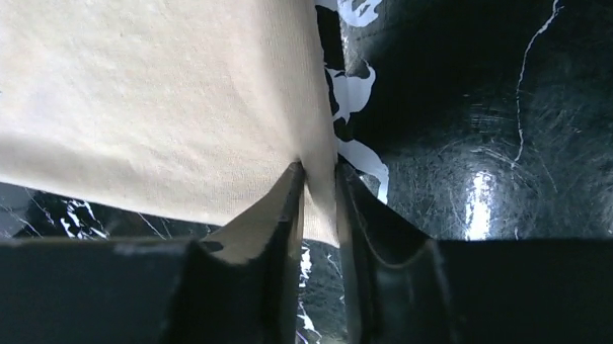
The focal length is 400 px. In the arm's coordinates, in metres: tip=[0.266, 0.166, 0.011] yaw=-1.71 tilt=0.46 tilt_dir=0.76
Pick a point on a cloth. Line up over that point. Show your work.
Cloth: pixel (161, 84)
Going straight down, the gripper lands at: (319, 173)
Gap right in the image ~ -0.058 m
Gap up in the image ~ 0.031 m
Image right, in the arm's axes = (cos(yaw), sin(yaw)) = (cos(-1.71), sin(-1.71)) = (-0.139, -0.990)
Image up, in the arm's axes = (-sin(yaw), cos(yaw)) = (0.990, -0.139)
Move = gap right * image right + gap up * image up = -0.058 * (-0.139, -0.990) + 0.031 * (0.990, -0.139) = (0.039, 0.053) m
New position = tip + move = (0.266, 0.166) + (0.039, 0.053) = (0.305, 0.219) m
Distance to move = sqrt(0.039**2 + 0.053**2) = 0.066 m
Lined up before moving (within 0.02 m)? 0.066 >= 0.02, so no
